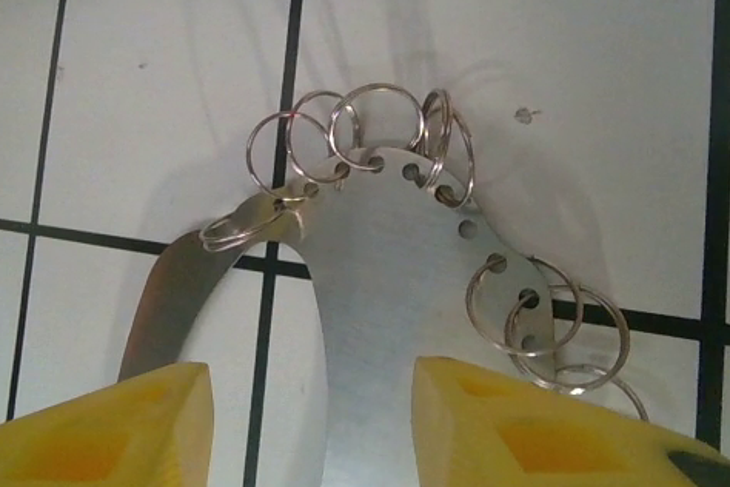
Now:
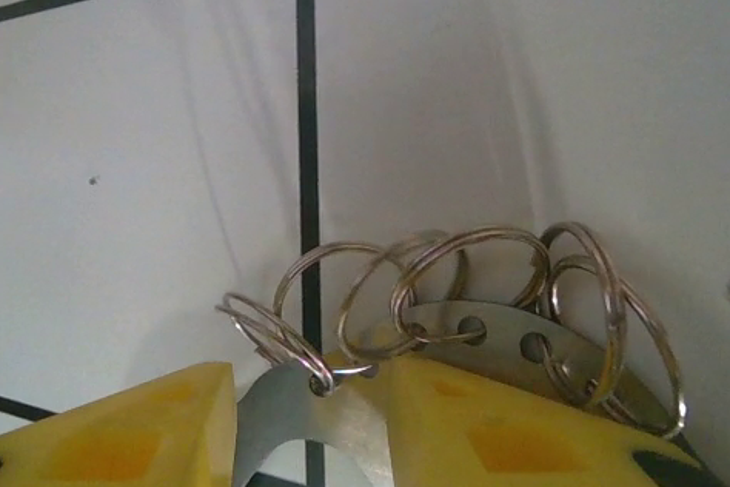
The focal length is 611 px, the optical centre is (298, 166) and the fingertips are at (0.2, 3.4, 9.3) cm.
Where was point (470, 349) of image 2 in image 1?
[373, 174]
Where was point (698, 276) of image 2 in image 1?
[500, 109]
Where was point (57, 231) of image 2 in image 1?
[107, 104]
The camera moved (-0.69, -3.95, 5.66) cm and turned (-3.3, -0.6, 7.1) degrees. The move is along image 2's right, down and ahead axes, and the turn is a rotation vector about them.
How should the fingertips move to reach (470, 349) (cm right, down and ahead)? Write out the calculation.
Match in image 1: (373, 174)
Lens distortion: small
Corrected for the turn = (373, 174) rotated by (3.3, 0.6, -7.1) degrees = (378, 129)
Disparity in y = 129 - 349 = -220 px
Pixels from centre = 129 - 166 = -37 px
Depth = (focal length * move down - pixels from centre * move ahead) / disparity = (611 * (-3.95) - (-37) * 5.66) / (-220) = (-2413.45 - (-209.42)) / (-220) = -2204.03 / (-220) = 10.0 cm
Right of the camera = (x - centre x) * depth / focal length = (470 - 298) * 10.0 / 611 = 2.8 cm
Down from the camera = (y - centre y) * depth / focal length = (349 - 166) * 10.0 / 611 = 3.0 cm
Offset = (right, down, depth) - fingertips = (2.8, 3.0, 10.0) - (0.2, 3.4, 9.3) = (2.6, -0.4, 0.7) cm
Would closing now pinch that exact spot? maybe
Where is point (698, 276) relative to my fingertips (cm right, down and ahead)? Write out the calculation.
Match in image 1: (500, 109)
Lens distortion: small
Corrected for the turn = (500, 109) rotated by (3.3, 0.6, -7.1) degrees = (498, 48)
Disparity in y = 48 - 276 = -228 px
Pixels from centre = 48 - 166 = -118 px
Depth = (focal length * move down - pixels from centre * move ahead) / disparity = (611 * (-3.95) - (-118) * 5.66) / (-228) = (-2413.45 - (-667.88)) / (-228) = -1745.57 / (-228) = 7.7 cm
Right of the camera = (x - centre x) * depth / focal length = (698 - 298) * 7.7 / 611 = 5.0 cm
Down from the camera = (y - centre y) * depth / focal length = (276 - 166) * 7.7 / 611 = 1.4 cm
Offset = (right, down, depth) - fingertips = (5.0, 1.4, 7.7) - (0.2, 3.4, 9.3) = (4.8, -2.0, -1.6) cm
Would closing now pinch that exact spot? no
